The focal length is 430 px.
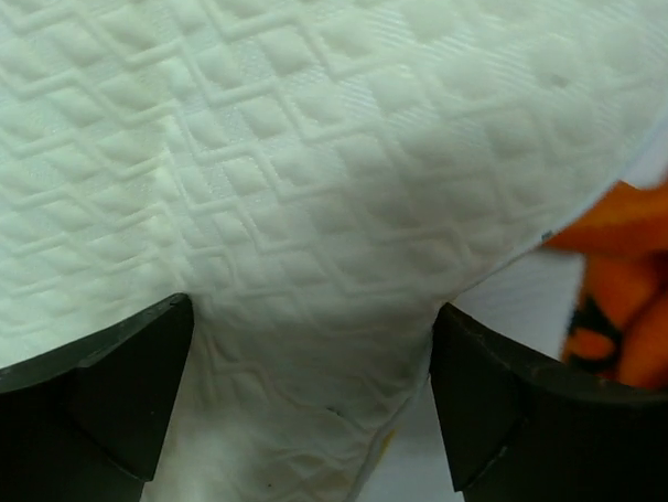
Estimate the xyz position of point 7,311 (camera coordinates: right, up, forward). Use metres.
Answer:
(-0.109, -0.020, 0.139)

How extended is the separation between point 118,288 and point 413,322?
92mm

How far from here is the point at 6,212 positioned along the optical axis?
0.126 meters

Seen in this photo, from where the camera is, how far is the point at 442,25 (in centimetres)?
9.5

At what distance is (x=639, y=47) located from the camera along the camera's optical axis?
9.5 cm

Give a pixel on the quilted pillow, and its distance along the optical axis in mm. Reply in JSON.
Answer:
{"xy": [308, 153], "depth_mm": 107}

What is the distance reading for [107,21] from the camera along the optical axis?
0.347 feet

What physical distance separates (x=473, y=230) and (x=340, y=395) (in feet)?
0.209

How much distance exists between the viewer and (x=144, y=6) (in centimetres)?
10.5

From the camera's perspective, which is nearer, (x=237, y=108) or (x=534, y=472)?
(x=534, y=472)

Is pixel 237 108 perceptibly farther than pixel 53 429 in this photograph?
Yes

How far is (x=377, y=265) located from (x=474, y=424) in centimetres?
4.4

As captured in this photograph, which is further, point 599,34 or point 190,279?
point 190,279

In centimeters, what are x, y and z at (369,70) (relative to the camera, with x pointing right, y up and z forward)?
(0.8, 4.1, 9.9)

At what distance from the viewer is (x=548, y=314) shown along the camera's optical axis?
18.8 cm

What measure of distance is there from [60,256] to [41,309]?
0.073 feet

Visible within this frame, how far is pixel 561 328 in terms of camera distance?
189mm

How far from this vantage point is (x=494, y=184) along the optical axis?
0.103m
